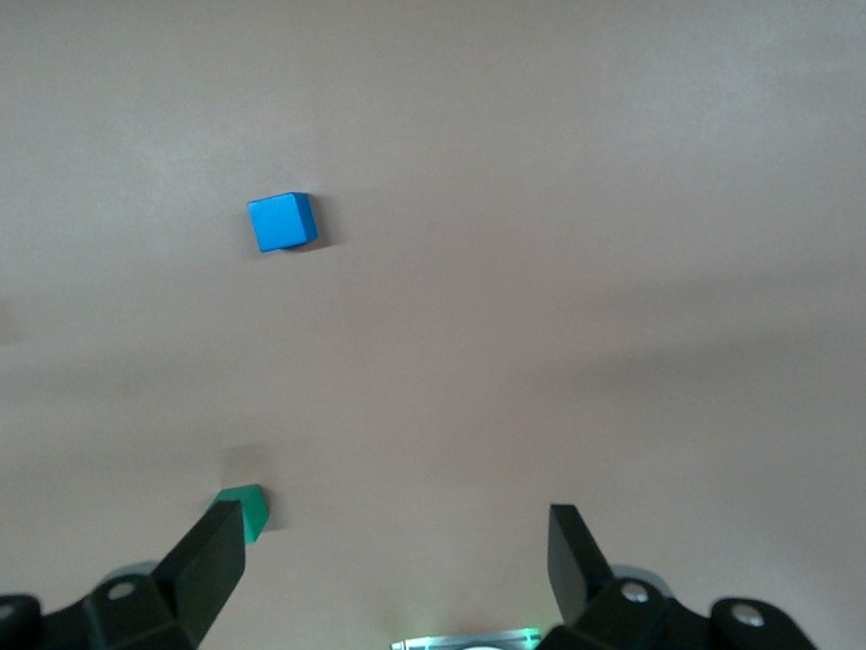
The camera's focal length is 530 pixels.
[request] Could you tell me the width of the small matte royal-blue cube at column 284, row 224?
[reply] about 6.0 cm
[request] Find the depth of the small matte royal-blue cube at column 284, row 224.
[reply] about 50.6 cm
